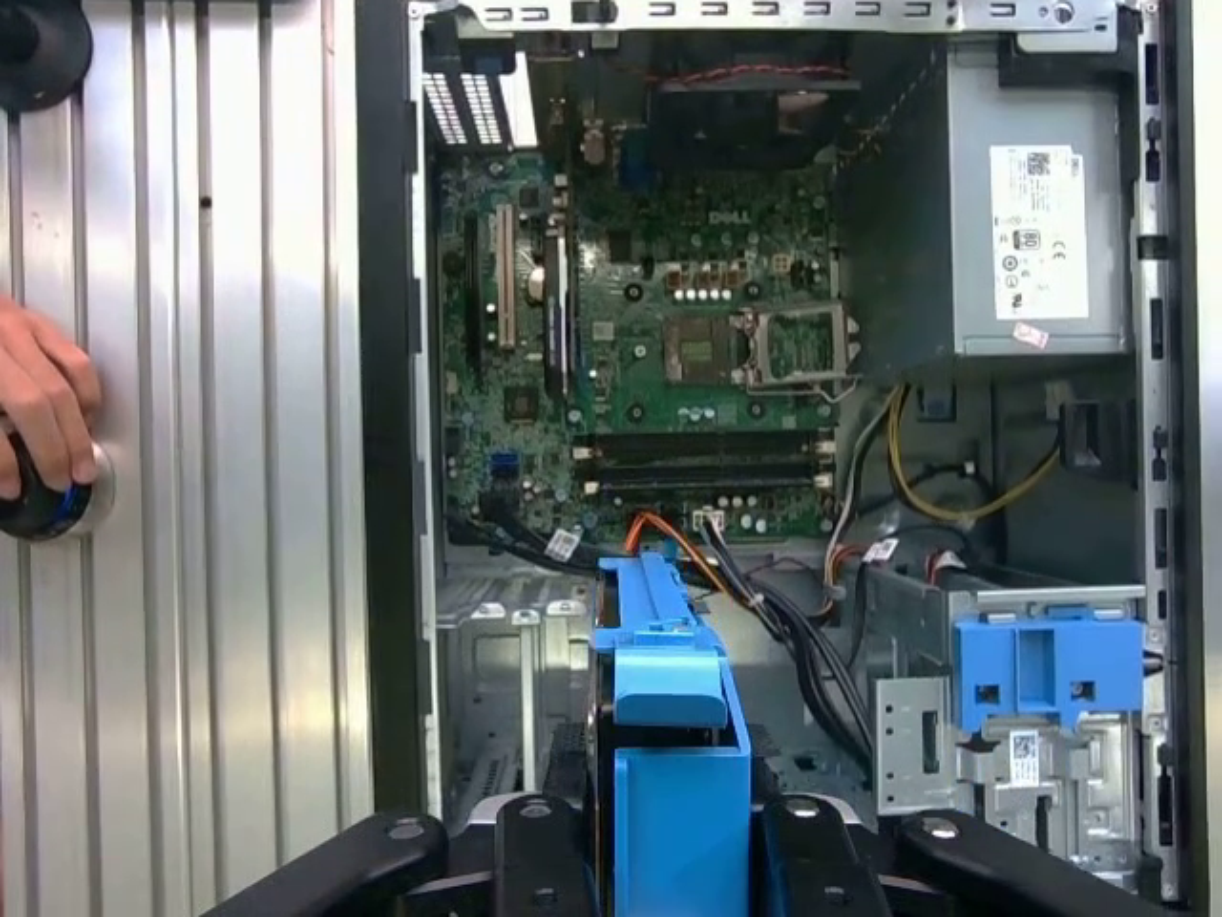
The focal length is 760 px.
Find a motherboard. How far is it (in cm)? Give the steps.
Location: (652, 348)
Edge pixels: (441, 345), (849, 334)
Size in pixels = sqrt((849 - 441)^2 + (345 - 334)^2) = 408 px
Real size ≈ 24.8 cm
Depth = focal length * real size / size in pixels = 760 * 24.8 / 408 = 46.2 cm
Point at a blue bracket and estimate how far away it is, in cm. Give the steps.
Location: (1058, 667)
Edge pixels: (957, 670), (1142, 667)
Size in pixels = sqrt((1142 - 957)^2 + (670 - 667)^2) = 185 px
Real size ≈ 8.2 cm
Depth = focal length * real size / size in pixels = 760 * 8.2 / 185 = 33.7 cm
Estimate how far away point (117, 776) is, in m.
0.479
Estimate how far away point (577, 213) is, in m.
0.473
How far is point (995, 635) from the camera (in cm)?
32.5
